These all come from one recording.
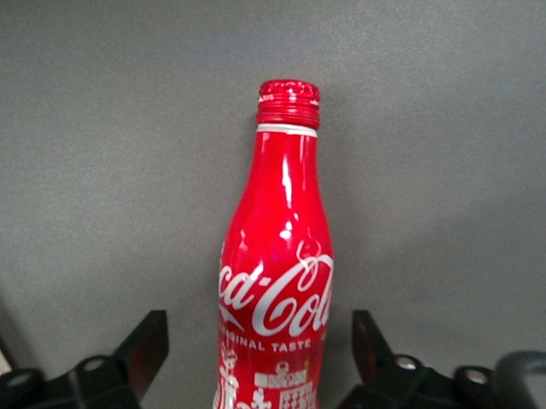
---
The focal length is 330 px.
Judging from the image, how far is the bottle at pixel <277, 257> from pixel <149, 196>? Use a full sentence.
The actual distance between the bottle at pixel <277, 257> and pixel <149, 196> is close to 8.8 cm.

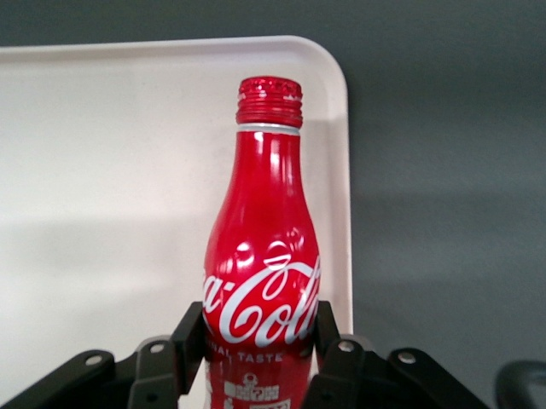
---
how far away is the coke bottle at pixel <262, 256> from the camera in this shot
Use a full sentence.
The coke bottle at pixel <262, 256> has a depth from the camera of 11.5 cm.

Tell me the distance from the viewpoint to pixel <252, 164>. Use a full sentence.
The camera is separated from pixel <252, 164> by 12.1 cm.

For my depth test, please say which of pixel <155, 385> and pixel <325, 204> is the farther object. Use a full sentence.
Ranking pixel <155, 385> and pixel <325, 204> by depth, the farther comes out as pixel <325, 204>.

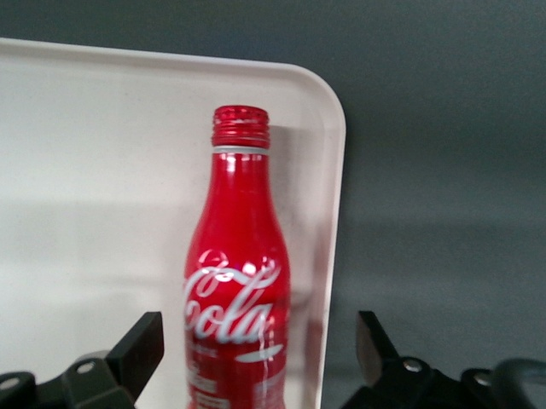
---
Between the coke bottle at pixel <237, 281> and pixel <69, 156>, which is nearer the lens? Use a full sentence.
In the comparison between pixel <69, 156> and the coke bottle at pixel <237, 281>, the closer to the camera is the coke bottle at pixel <237, 281>.

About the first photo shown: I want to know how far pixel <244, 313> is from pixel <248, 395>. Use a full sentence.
The direct distance between pixel <244, 313> and pixel <248, 395> works out to 3.6 cm.

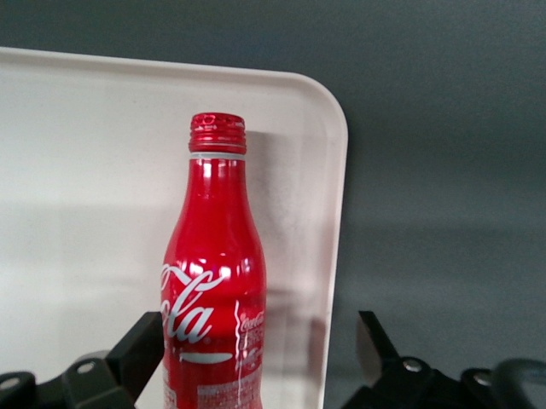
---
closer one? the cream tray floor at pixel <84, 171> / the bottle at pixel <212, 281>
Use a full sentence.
Of the cream tray floor at pixel <84, 171> and the bottle at pixel <212, 281>, the one in front from the camera's view is the bottle.

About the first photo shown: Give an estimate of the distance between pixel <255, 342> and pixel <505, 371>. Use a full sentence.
Measured in 3D, the distance from pixel <255, 342> to pixel <505, 371> is 15.3 cm.

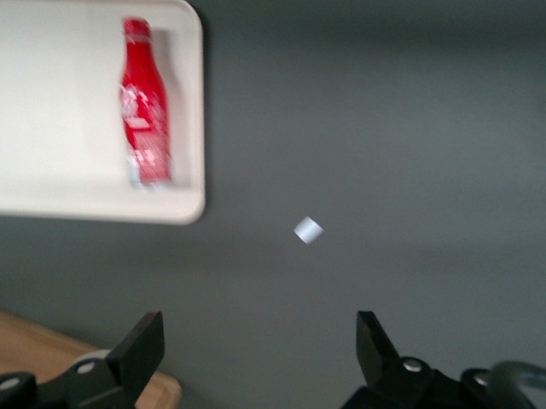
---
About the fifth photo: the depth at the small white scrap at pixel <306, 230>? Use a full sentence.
The camera is separated from the small white scrap at pixel <306, 230> by 43.8 cm.

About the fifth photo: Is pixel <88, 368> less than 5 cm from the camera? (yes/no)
No.

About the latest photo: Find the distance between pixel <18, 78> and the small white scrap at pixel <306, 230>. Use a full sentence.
Taking depth into account, pixel <18, 78> and the small white scrap at pixel <306, 230> are 40.8 cm apart.

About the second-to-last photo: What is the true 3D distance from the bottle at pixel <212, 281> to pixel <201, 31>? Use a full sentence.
In the real scene, the bottle at pixel <212, 281> and pixel <201, 31> are separated by 14.5 cm, point to point.

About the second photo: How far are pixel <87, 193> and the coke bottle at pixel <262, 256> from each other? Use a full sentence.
distance from pixel <87, 193> to the coke bottle at pixel <262, 256> is roughly 15.0 cm

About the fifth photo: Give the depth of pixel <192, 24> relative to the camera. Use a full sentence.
The depth at pixel <192, 24> is 38.3 cm.

